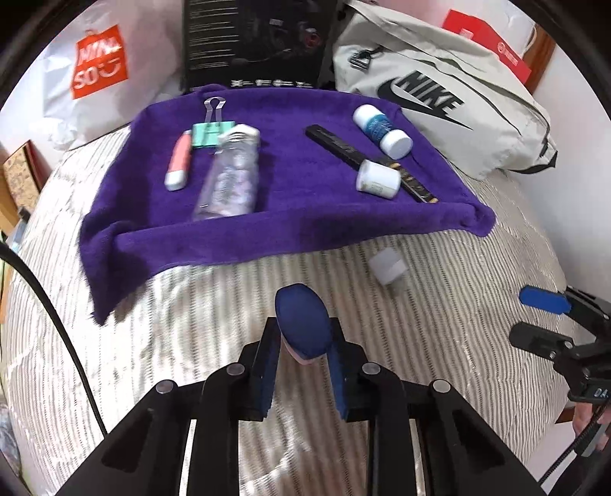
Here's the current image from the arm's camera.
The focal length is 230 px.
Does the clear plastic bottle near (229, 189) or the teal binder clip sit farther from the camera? The teal binder clip
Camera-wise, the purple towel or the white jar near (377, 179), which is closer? The purple towel
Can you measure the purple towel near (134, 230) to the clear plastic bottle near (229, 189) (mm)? About 78 millimeters
